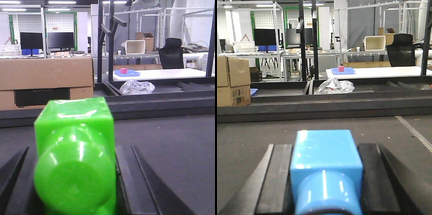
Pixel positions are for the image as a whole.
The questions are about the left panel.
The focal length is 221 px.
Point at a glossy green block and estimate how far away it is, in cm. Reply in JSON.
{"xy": [74, 130], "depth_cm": 8.9}
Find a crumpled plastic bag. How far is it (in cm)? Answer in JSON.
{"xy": [137, 86], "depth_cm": 174.0}
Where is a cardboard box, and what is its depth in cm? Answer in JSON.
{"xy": [38, 83], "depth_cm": 94.2}
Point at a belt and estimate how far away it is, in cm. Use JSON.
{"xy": [170, 143], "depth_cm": 78.1}
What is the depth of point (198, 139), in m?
0.808
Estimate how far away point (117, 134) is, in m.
0.862
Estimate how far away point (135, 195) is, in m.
0.075
